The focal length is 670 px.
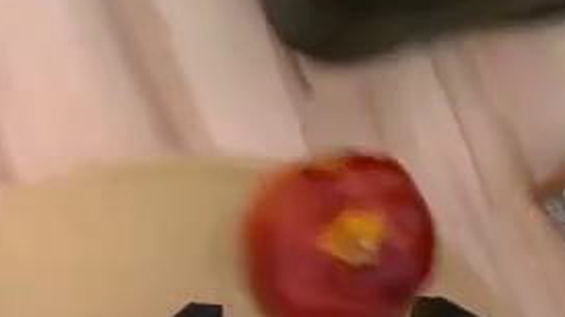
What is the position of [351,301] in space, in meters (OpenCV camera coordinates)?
(0.024, 0.050, 0.233)

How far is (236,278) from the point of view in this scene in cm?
30.5

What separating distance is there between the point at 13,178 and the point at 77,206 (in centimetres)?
3.4

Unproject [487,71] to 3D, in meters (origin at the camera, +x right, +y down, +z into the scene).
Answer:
(0.101, -0.043, 0.338)

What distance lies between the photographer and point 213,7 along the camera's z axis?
0.339 metres

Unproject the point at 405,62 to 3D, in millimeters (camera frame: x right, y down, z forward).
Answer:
(60, -47, 337)

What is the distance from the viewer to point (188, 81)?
1.078ft

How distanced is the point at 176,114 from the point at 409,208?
13.5 cm

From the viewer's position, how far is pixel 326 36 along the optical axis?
0.996ft

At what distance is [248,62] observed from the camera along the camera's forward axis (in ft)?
1.091

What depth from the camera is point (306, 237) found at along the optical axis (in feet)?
0.757

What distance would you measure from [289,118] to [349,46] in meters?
0.045

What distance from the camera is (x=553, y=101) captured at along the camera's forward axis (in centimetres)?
33.6

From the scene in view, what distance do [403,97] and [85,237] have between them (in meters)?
0.166

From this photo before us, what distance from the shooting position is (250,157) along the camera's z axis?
32.0 centimetres

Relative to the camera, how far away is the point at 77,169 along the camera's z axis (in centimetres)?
31.4

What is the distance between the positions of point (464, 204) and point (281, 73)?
0.109 m

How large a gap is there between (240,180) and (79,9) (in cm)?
11.9
